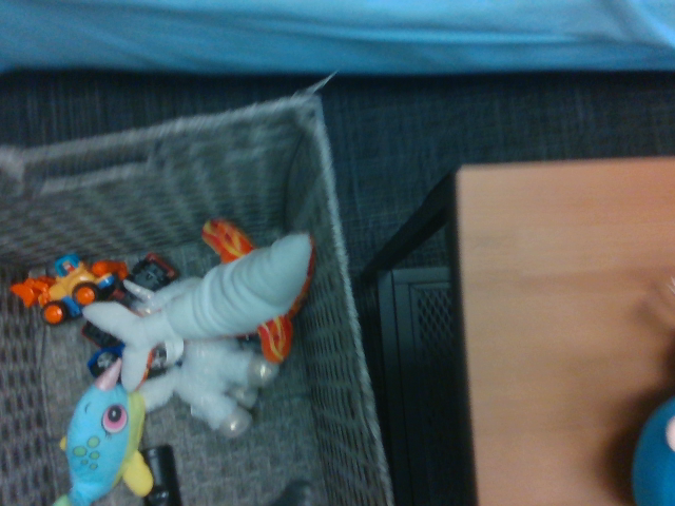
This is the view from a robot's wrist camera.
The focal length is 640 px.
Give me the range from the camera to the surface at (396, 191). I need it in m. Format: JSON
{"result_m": 1.167}
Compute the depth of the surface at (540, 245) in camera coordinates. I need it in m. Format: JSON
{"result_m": 0.414}
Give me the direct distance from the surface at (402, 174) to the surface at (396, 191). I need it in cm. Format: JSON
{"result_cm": 3.4}
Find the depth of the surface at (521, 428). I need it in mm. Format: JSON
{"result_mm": 395}
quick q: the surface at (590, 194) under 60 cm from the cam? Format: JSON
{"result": true}
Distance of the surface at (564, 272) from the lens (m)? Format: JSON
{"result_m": 0.413}
